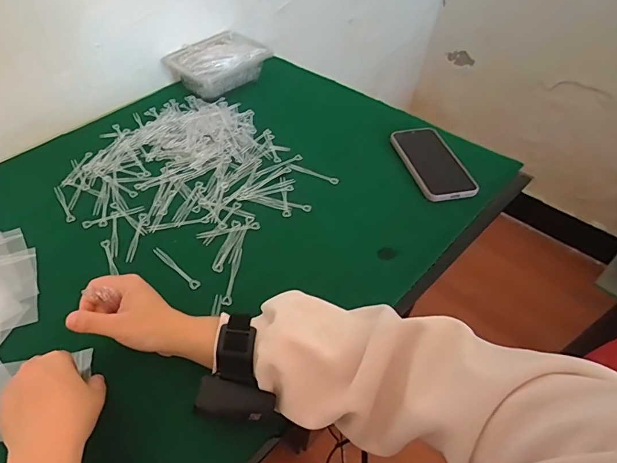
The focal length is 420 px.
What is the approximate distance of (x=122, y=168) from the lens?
2.068 ft

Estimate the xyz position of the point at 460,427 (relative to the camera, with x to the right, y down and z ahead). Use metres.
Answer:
(0.109, 0.143, 0.324)

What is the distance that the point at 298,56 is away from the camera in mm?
1132

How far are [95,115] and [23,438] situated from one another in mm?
562

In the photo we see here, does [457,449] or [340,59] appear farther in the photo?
[340,59]

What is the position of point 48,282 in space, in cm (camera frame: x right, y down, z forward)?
(-31.8, 6.3, 48.0)

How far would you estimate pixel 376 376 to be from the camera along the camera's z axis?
366mm

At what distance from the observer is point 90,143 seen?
26.24 inches

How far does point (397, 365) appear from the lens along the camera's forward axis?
0.36m

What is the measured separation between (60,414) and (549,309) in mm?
1478

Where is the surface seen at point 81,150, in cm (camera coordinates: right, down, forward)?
(-37.4, -13.4, 65.4)

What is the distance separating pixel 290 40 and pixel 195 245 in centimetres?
74.7

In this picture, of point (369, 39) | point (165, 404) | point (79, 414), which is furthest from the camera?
point (369, 39)

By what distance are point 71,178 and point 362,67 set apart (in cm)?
87.3

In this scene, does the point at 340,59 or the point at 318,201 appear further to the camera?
the point at 340,59

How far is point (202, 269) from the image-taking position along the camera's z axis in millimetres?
518

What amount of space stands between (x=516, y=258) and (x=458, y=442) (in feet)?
4.15

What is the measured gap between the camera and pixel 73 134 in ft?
2.24

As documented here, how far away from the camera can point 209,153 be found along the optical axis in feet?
2.18

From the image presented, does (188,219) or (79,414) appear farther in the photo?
(188,219)

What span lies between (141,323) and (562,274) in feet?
4.58

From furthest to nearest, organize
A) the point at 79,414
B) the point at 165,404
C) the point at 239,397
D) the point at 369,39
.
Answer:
the point at 369,39 > the point at 165,404 > the point at 239,397 > the point at 79,414

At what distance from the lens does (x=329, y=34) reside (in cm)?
111.6
